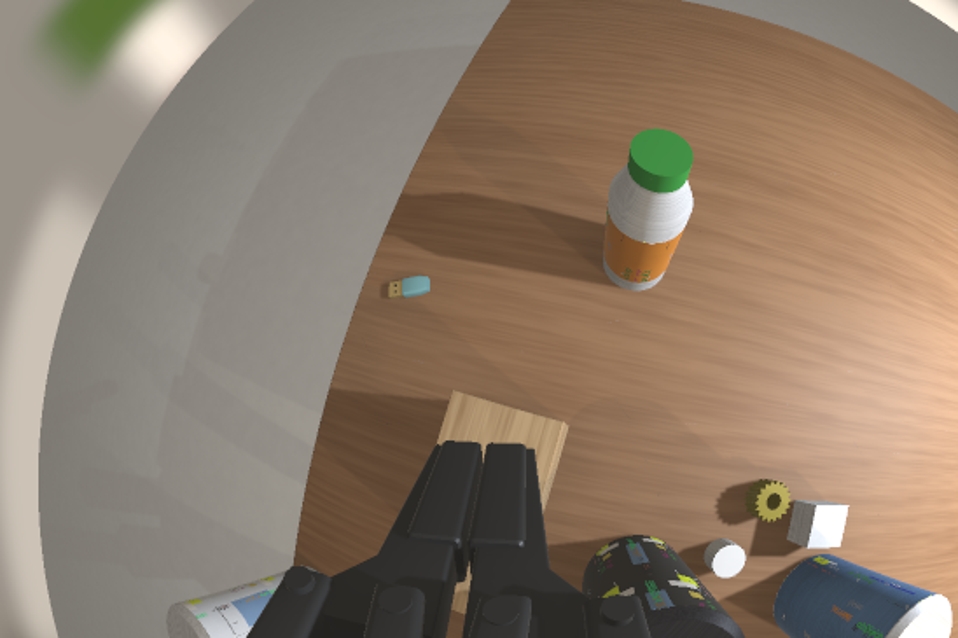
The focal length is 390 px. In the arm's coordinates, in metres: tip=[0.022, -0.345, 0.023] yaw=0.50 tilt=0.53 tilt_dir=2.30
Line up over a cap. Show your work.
Cap: at (724, 558)
Where the gripper would land: (530, 450)
Error right in the image ~ 0.114 m
Error up in the image ~ -0.077 m
Image right, in the arm's axes = (cos(yaw), sin(yaw)) = (cos(0.50), sin(0.50)) = (0.878, 0.479)
Image up, in the arm's axes = (-sin(yaw), cos(yaw)) = (-0.479, 0.878)
Move = error right * image right + error up * image up = 0.114 * (0.878, 0.479) + (-0.077) * (-0.479, 0.878) = (0.137, -0.013) m
Goal = tip + move = (0.022, -0.345) + (0.137, -0.013) = (0.159, -0.358) m
Distance to move = sqrt(0.137**2 + (-0.013)**2) = 0.138 m
Lined up before the move (within 0.02 m)? 0.138 >= 0.02, so no
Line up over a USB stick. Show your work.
USB stick: at (409, 287)
Where the gripper would land: (530, 450)
Error right in the image ~ -0.100 m
Error up in the image ~ 0.111 m
Image right, in the arm's axes = (cos(yaw), sin(yaw)) = (cos(0.50), sin(0.50)) = (0.878, 0.479)
Image up, in the arm's axes = (-sin(yaw), cos(yaw)) = (-0.479, 0.878)
Move = error right * image right + error up * image up = -0.100 * (0.878, 0.479) + 0.111 * (-0.479, 0.878) = (-0.141, 0.050) m
Goal = tip + move = (0.022, -0.345) + (-0.141, 0.050) = (-0.119, -0.295) m
Distance to move = sqrt((-0.141)**2 + 0.050**2) = 0.150 m
Lined up before the move (within 0.02 m)? 0.150 >= 0.02, so no
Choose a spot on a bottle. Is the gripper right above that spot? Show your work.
Bottle: at (647, 208)
Where the gripper would land: (530, 450)
Error right in the image ~ 0.058 m
Error up in the image ~ 0.112 m
Image right, in the arm's axes = (cos(yaw), sin(yaw)) = (cos(0.50), sin(0.50)) = (0.878, 0.479)
Image up, in the arm's axes = (-sin(yaw), cos(yaw)) = (-0.479, 0.878)
Move = error right * image right + error up * image up = 0.058 * (0.878, 0.479) + 0.112 * (-0.479, 0.878) = (-0.003, 0.126) m
Goal = tip + move = (0.022, -0.345) + (-0.003, 0.126) = (0.019, -0.219) m
Distance to move = sqrt((-0.003)**2 + 0.126**2) = 0.126 m
Lined up (within 0.02 m)? 0.126 >= 0.02, so no
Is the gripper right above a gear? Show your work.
Gear: at (775, 502)
Where the gripper would land: (530, 450)
Error right in the image ~ 0.153 m
Error up in the image ~ -0.046 m
Image right, in the arm's axes = (cos(yaw), sin(yaw)) = (cos(0.50), sin(0.50)) = (0.878, 0.479)
Image up, in the arm's axes = (-sin(yaw), cos(yaw)) = (-0.479, 0.878)
Move = error right * image right + error up * image up = 0.153 * (0.878, 0.479) + (-0.046) * (-0.479, 0.878) = (0.156, 0.033) m
Goal = tip + move = (0.022, -0.345) + (0.156, 0.033) = (0.178, -0.312) m
Distance to move = sqrt(0.156**2 + 0.033**2) = 0.159 m
Lined up (within 0.02 m)? 0.159 >= 0.02, so no
